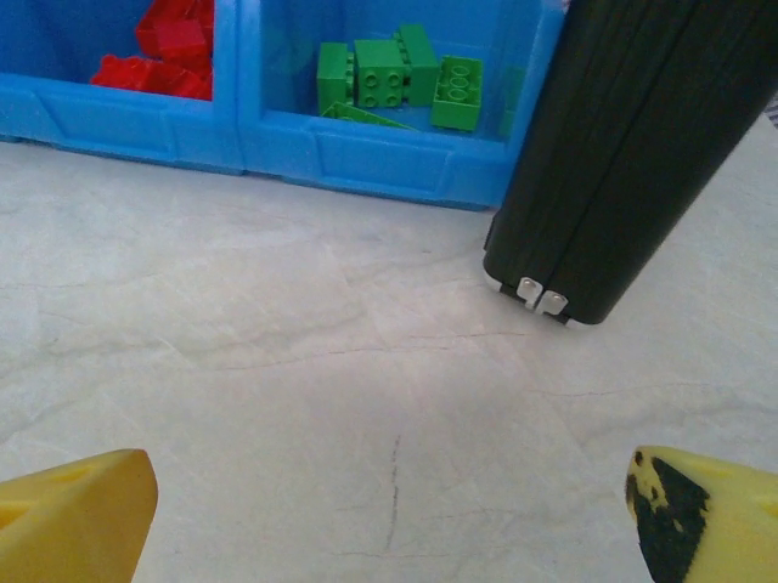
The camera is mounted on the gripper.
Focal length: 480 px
- how much distance between gripper fingers and the blue bin @ (55, 41)
A. 410 mm B. 279 mm
- A
